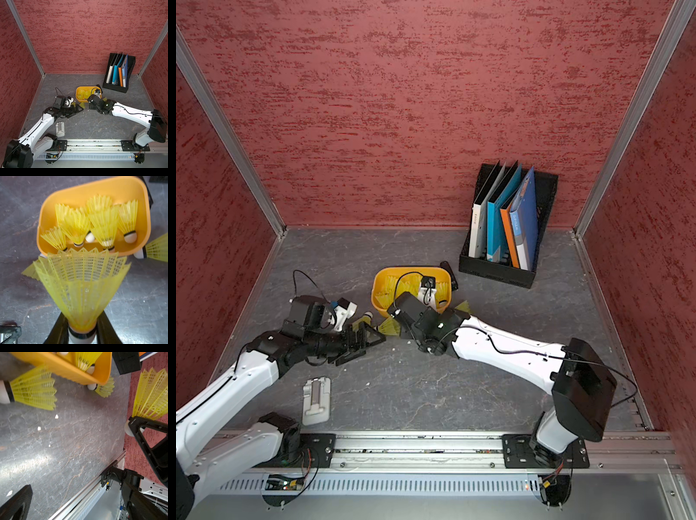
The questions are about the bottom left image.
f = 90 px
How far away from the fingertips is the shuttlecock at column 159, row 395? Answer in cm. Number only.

14

